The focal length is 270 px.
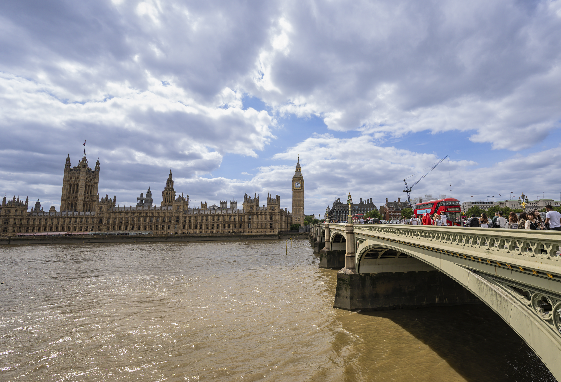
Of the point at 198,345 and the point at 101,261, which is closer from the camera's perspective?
the point at 198,345

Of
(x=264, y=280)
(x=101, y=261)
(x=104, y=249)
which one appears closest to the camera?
(x=264, y=280)

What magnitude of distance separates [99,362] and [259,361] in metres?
6.92

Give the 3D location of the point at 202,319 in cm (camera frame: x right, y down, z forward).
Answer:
(-472, 780, 1658)

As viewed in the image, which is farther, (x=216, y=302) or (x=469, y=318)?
(x=216, y=302)

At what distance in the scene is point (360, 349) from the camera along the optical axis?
500 inches

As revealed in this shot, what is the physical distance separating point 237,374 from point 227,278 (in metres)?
18.8

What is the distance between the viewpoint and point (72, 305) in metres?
20.2

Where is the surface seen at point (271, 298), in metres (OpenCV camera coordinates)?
(-0.68, 8.26, 21.05)

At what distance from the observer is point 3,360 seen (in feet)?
39.9

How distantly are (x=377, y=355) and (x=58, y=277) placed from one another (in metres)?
35.3

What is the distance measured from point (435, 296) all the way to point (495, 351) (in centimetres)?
582

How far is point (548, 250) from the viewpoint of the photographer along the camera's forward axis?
5.09 metres

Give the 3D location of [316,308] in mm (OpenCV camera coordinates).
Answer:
(2409, 7887, 18266)

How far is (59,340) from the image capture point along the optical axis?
1405 cm

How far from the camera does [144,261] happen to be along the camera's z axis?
44.3m

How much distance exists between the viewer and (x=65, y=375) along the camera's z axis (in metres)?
10.9

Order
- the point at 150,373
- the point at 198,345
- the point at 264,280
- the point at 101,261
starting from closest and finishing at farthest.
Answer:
the point at 150,373 → the point at 198,345 → the point at 264,280 → the point at 101,261

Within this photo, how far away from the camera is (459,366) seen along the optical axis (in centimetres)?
1122

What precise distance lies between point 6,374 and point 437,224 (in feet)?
69.5

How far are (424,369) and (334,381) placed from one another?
12.5 feet

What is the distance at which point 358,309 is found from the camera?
17.5 metres

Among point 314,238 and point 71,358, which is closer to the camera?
point 71,358
